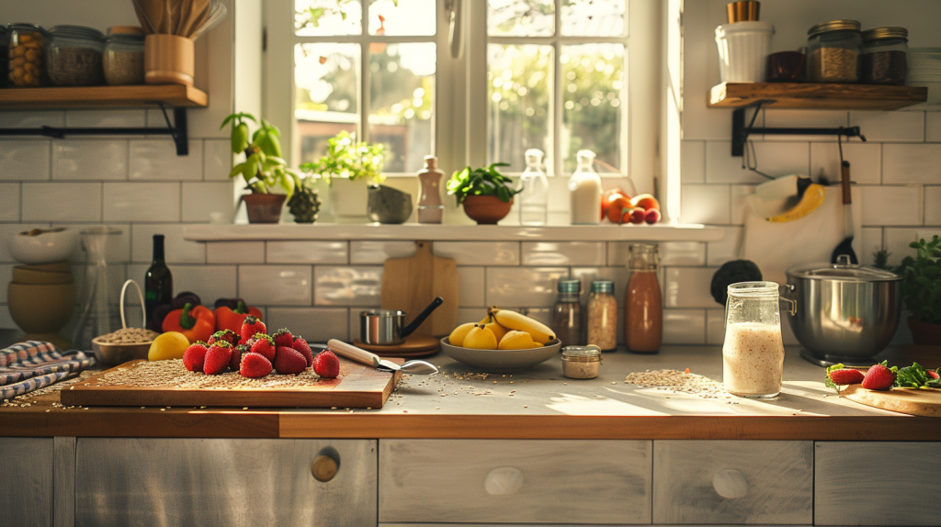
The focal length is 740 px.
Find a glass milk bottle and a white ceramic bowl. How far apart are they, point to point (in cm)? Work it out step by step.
Glass milk bottle: pixel (753, 341), depth ~ 130.0 cm
White ceramic bowl: pixel (501, 357), depth ~ 145.3 cm
Difference across the image ~ 43.9 cm
Depth difference = 145.3 - 130.0 = 15.3 cm
Straight-line distance = sqrt(difference across the image**2 + depth difference**2) = sqrt(43.9**2 + 15.3**2) = 46.5 cm
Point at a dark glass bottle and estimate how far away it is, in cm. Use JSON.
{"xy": [157, 281], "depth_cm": 168.2}
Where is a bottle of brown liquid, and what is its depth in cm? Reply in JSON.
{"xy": [642, 301], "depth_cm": 169.9}
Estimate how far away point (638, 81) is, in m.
1.921
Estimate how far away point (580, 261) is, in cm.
182.1
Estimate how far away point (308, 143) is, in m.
1.946
